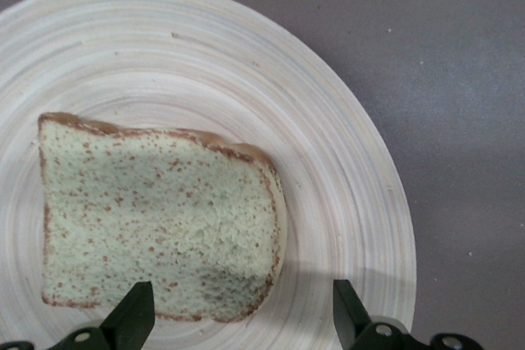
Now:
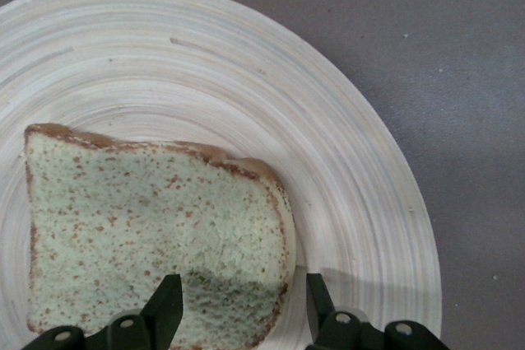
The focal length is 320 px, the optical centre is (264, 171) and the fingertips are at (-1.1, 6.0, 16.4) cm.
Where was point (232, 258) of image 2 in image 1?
[229, 234]
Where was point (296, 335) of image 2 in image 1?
[287, 307]
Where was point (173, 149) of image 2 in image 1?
[174, 135]
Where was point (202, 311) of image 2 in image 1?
[201, 284]
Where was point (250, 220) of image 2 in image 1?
[245, 199]
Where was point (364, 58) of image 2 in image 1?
[351, 51]
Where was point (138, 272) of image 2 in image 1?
[143, 248]
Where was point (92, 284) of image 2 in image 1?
[101, 260]
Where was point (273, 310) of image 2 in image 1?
[266, 281]
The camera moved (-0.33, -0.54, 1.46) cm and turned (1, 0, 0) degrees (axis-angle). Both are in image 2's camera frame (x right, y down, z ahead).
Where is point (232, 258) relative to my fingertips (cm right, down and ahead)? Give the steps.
Same point in image 1: (229, 234)
Lens distortion: small
With the camera's turn undone = (229, 234) rotated by (-1, 0, 0) degrees = (229, 240)
Parallax in y = 240 − 258 = -18 px
Pixels from centre = 240 − 171 = 69 px
Depth = (focal length × move down − pixels from centre × move ahead) / parallax = (320 × (-0.54) − 69 × 1.46) / (-18) = (-172.8 − 100.74) / (-18) = -273.54 / (-18) = 15.2 cm
Right of the camera = (x − centre x) × depth / focal length = (232 − 264) × 15.2 / 320 = -1.5 cm
Down from the camera = (y − centre y) × depth / focal length = (258 − 171) × 15.2 / 320 = 4.1 cm
From the fingertips = (right, down, depth) − fingertips = (-1.5, 4.1, 15.2) − (-1.1, 6.0, 16.4) = (-0.4, -1.9, -1.2) cm
Is that point where the fingertips would close? no
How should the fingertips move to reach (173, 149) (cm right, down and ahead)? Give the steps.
Same point in image 1: (174, 135)
Lens distortion: small
With the camera's turn undone = (174, 135) rotated by (-1, 0, 0) degrees = (174, 141)
Parallax in y = 141 − 149 = -8 px, too small to triangulate
Estimated depth ≈ 15.4 cm
Right of the camera = (x − centre x) × depth / focal length = (173 − 264) × 15.4 / 320 = -4.4 cm
Down from the camera = (y − centre y) × depth / focal length = (149 − 171) × 15.4 / 320 = -1.1 cm
From the fingertips = (right, down, depth) − fingertips = (-4.4, -1.1, 15.4) − (-1.1, 6.0, 16.4) = (-3.3, -7.1, -1.0) cm
Is that point where the fingertips would close? no
